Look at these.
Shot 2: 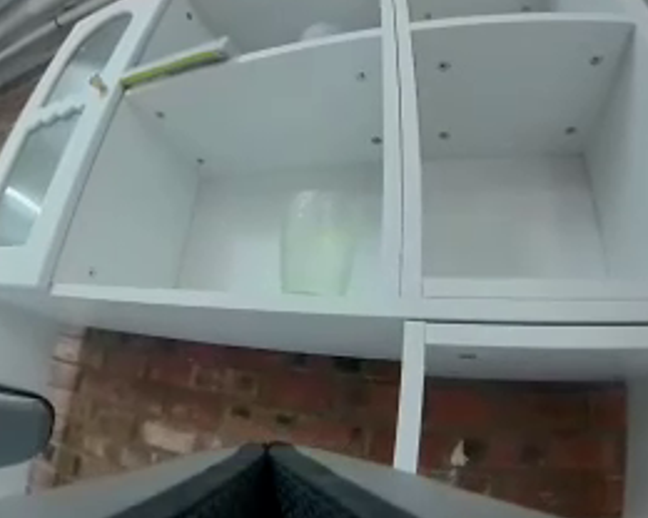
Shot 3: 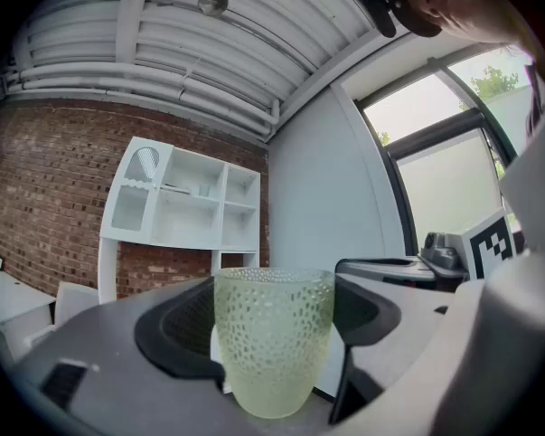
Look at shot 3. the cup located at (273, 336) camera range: 53 mm.
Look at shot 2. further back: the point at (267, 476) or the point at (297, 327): The point at (297, 327).
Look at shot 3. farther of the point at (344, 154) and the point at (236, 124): The point at (236, 124).
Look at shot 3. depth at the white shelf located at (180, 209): 922 mm.
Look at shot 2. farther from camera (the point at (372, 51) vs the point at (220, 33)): The point at (220, 33).
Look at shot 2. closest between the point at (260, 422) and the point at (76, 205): The point at (76, 205).
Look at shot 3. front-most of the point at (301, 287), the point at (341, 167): The point at (301, 287).
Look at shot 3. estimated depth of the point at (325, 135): 1008 mm.
